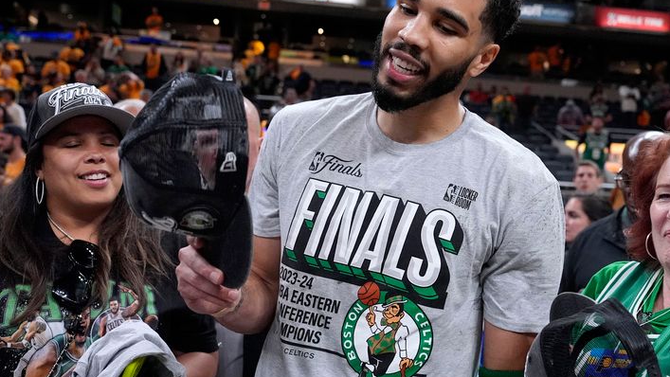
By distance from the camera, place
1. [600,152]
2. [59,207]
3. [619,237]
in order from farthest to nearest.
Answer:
[600,152]
[619,237]
[59,207]

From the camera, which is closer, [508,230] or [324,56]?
[508,230]

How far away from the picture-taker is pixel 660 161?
1.85 meters

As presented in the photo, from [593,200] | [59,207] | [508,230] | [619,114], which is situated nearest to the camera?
[508,230]

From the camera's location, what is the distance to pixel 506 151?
1.75 m

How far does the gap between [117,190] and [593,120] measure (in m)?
16.2

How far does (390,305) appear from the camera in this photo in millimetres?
1683

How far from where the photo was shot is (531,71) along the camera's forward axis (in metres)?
23.6

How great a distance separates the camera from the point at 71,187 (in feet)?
6.54

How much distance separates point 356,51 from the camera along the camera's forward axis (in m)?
25.0

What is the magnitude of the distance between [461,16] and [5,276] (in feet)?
3.68

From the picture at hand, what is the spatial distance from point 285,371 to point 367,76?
2172 cm

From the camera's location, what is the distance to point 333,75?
885 inches

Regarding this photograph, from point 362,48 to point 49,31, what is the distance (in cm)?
883

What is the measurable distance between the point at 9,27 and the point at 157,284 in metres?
19.8

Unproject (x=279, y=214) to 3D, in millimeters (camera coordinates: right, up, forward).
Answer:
(-120, -56, 1873)

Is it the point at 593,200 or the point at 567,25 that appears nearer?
the point at 593,200

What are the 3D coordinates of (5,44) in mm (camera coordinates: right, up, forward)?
(-6132, 2672, 16438)

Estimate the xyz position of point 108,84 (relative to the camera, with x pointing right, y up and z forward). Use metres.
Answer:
(-2.96, 1.36, 11.49)

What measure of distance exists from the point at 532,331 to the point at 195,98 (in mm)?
797

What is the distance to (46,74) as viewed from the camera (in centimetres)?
1485

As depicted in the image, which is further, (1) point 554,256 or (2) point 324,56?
(2) point 324,56

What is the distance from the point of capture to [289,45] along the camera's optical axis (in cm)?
2455
